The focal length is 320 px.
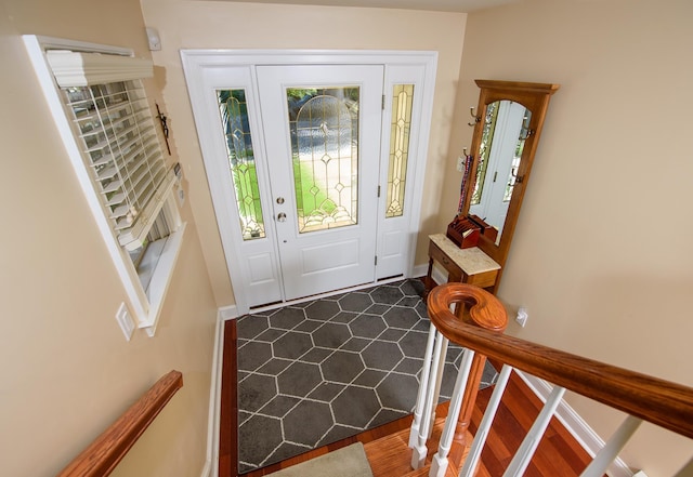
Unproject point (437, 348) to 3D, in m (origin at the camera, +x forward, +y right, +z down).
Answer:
(1.04, 0.30, 0.36)

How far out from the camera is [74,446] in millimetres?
719

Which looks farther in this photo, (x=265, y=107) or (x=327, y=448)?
(x=265, y=107)

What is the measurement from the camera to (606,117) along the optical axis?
5.03 ft

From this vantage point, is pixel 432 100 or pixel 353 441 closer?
pixel 353 441

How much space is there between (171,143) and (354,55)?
4.57ft

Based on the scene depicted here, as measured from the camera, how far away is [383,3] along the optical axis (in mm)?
2033

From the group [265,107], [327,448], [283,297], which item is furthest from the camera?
[283,297]

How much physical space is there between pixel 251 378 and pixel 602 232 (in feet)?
7.78

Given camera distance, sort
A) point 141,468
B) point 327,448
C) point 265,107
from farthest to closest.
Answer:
point 265,107 → point 327,448 → point 141,468

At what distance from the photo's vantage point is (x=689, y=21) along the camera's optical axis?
1.21 m

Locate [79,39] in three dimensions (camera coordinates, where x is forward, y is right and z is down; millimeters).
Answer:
(1050, -876, -654)

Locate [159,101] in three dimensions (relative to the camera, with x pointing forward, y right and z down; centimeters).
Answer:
(196, -115, -85)

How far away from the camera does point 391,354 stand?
2527 millimetres

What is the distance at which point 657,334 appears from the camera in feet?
4.76

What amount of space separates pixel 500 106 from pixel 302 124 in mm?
1394

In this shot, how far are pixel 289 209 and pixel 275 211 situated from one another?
4.6 inches

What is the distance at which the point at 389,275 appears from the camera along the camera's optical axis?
332 cm

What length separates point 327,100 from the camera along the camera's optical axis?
238 cm

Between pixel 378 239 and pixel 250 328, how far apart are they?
141cm

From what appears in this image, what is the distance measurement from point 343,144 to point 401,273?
150 centimetres

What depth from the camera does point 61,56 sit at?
0.82 m

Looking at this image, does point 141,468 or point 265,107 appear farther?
point 265,107
